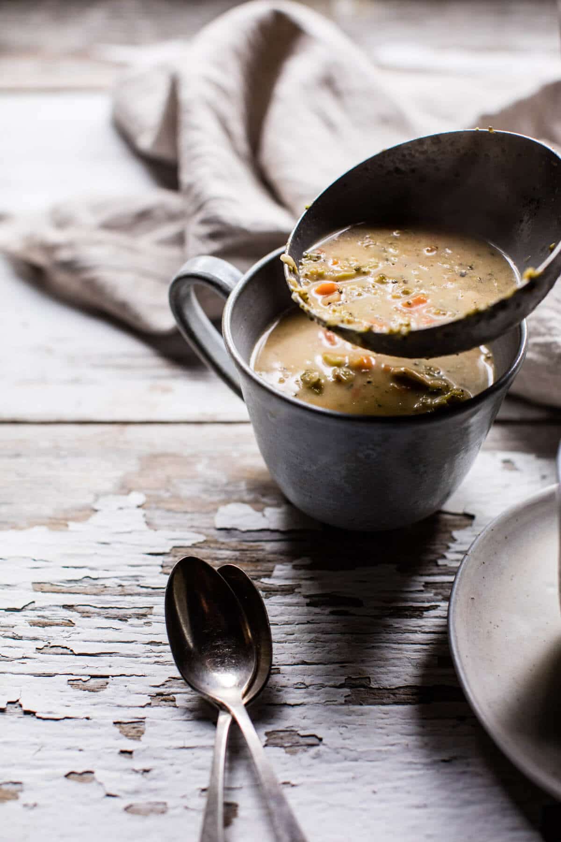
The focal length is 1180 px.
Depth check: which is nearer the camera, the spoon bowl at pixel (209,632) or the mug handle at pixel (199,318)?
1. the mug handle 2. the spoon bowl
2
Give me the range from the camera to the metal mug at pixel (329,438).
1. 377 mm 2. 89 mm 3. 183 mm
1
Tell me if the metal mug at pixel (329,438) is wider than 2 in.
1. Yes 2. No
1
